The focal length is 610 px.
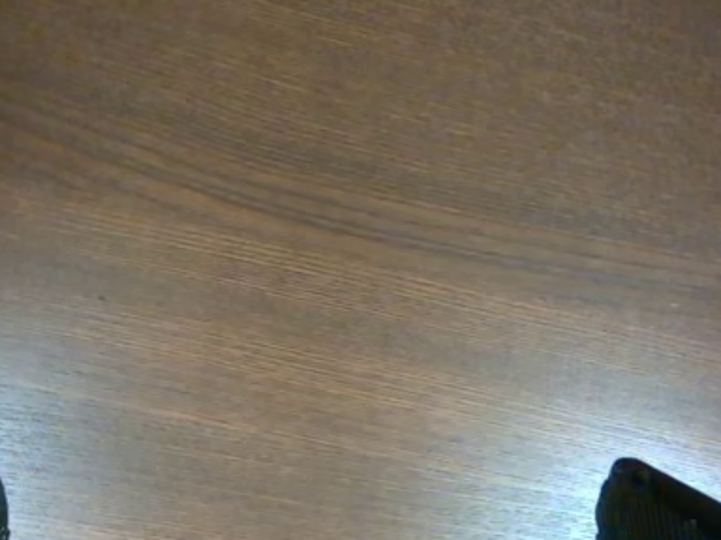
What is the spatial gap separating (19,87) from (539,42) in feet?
0.762

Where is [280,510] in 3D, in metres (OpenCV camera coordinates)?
(-0.042, 0.125, 0.312)

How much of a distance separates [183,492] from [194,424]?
3.8 cm

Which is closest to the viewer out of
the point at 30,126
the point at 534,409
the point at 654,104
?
the point at 30,126

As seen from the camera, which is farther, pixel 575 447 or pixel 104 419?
pixel 575 447

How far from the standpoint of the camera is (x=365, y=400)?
0.998 ft

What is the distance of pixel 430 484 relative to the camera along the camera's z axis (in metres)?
0.317

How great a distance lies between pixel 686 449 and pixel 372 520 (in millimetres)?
165

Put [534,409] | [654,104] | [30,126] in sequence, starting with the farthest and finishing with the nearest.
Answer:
[534,409] → [654,104] → [30,126]

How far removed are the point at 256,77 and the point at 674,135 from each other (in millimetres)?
193

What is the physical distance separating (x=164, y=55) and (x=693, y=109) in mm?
240

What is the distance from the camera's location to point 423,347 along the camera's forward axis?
0.301 metres

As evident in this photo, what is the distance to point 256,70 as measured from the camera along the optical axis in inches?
10.54

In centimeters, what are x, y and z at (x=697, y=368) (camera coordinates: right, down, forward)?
(16.7, 4.9, 31.7)

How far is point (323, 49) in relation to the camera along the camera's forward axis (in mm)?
269

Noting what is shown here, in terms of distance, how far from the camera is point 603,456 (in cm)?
32.2

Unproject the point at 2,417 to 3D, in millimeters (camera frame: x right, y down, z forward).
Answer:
(-179, 74, 288)

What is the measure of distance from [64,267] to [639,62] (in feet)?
0.916

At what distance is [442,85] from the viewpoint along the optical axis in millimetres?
277

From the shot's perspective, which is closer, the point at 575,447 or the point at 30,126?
the point at 30,126

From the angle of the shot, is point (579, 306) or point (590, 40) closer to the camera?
point (590, 40)

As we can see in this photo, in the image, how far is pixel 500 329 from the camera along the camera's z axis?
0.994 ft

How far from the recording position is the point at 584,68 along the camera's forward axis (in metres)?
0.282
